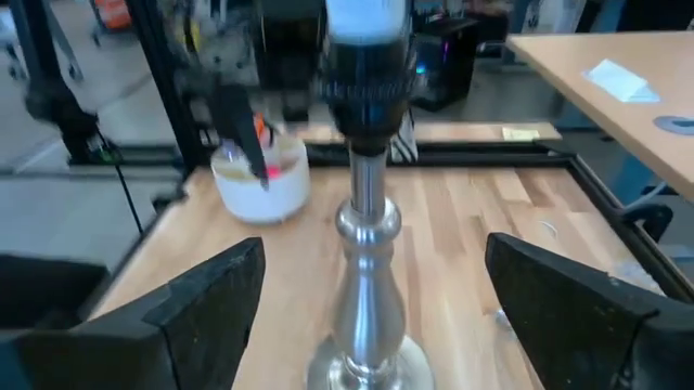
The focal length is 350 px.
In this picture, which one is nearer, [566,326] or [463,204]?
[566,326]

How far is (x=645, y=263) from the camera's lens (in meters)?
0.459

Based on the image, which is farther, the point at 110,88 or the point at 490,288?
the point at 110,88

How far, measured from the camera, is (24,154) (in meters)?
2.309

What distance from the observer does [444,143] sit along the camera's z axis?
0.717 meters

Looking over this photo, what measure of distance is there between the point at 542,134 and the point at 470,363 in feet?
1.832

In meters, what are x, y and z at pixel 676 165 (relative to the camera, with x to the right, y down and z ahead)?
(0.504, -0.043, 0.527)

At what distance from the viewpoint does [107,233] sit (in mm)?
1636

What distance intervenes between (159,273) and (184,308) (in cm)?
51.1

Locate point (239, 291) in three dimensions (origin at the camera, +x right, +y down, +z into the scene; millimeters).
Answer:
(-25, 24, 84)

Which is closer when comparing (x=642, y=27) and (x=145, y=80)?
(x=642, y=27)

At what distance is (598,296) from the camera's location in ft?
0.216

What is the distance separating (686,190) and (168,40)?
82.3cm

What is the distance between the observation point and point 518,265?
0.090 m

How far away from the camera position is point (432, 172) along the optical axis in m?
0.663

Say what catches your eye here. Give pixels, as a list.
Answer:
- black socket (367, 98)

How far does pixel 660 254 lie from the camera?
457mm
